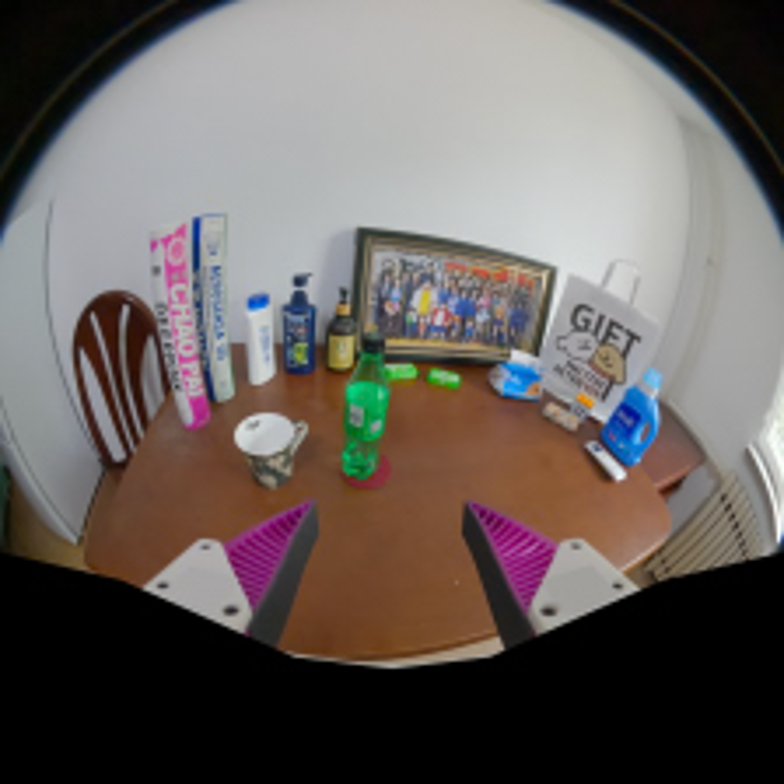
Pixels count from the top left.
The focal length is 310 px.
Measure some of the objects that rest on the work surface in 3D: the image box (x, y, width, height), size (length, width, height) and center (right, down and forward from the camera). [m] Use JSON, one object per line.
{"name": "white patterned mug", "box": [234, 413, 74, 77], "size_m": [0.105, 0.096, 0.093], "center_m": [-0.199, 0.101, 0.453]}

